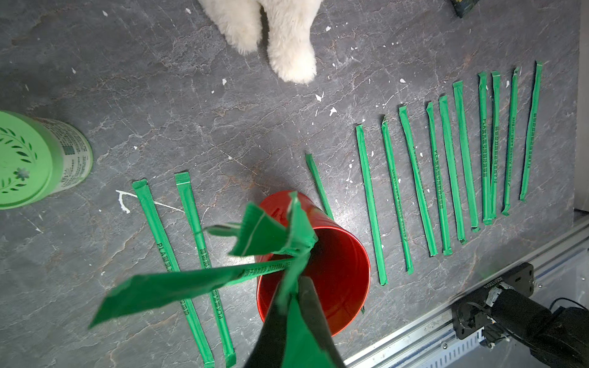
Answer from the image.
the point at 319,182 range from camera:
10.4 inches
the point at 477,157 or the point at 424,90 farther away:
The point at 477,157
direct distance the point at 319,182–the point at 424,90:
7.9 inches
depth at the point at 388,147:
11.2 inches
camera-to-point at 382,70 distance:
10.6 inches
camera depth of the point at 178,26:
7.9 inches
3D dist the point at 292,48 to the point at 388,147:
6.9 inches
